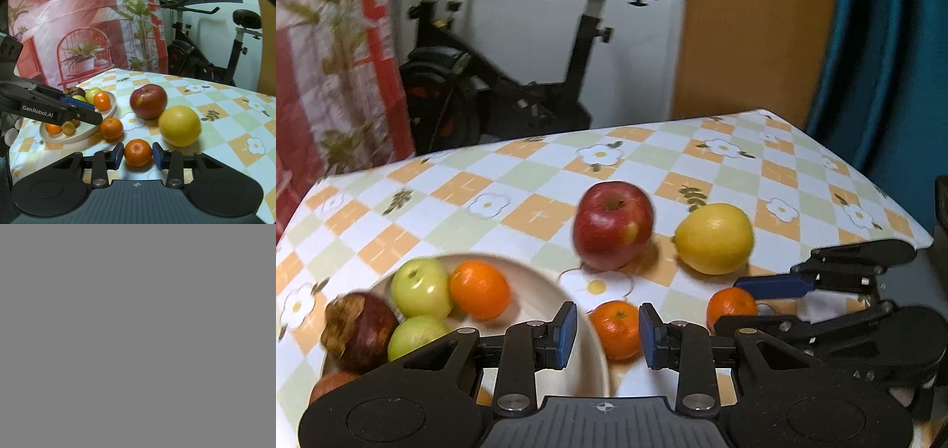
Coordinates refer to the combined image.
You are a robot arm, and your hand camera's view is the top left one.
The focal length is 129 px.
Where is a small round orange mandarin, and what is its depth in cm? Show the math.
Pixel: (138, 152)
Edge pixels: (138, 138), (138, 167)
Apparent size = 167 − 138 = 29 px
Real size ≈ 3.2 cm
Depth = focal length × real size / apparent size = 129 × 3.2 / 29 = 14.2 cm
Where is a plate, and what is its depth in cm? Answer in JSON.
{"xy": [87, 133], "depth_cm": 21.1}
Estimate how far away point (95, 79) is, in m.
0.533
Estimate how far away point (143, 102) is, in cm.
20.8
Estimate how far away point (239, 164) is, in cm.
12.3
